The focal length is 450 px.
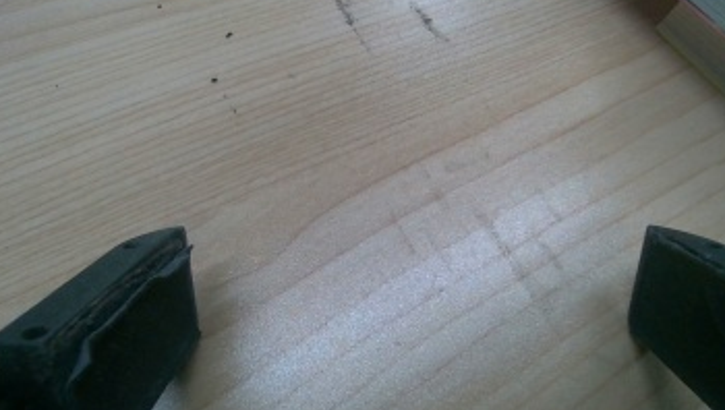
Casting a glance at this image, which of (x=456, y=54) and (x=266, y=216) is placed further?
(x=456, y=54)

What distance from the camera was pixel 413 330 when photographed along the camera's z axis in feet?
0.31

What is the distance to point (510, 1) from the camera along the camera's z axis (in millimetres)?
142

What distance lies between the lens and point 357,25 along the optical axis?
0.14 metres

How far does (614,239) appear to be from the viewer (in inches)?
4.12

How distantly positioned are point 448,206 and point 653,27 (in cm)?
9.0

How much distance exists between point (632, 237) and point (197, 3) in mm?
141

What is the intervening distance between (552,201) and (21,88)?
0.489ft

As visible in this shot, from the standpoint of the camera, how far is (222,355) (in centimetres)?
9.4

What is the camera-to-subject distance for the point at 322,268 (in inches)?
4.03

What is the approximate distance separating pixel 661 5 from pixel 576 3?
26 millimetres

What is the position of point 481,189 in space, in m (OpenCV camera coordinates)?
(0.029, -0.004, 0.111)

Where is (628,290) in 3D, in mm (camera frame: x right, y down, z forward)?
(59, 19, 99)

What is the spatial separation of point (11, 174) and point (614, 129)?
0.16 metres

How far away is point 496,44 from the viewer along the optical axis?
133 millimetres

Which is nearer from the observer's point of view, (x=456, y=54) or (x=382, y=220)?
(x=382, y=220)

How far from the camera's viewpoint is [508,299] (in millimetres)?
98

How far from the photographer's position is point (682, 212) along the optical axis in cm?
10.8

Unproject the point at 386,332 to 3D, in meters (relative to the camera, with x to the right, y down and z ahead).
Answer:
(0.005, 0.027, 0.096)
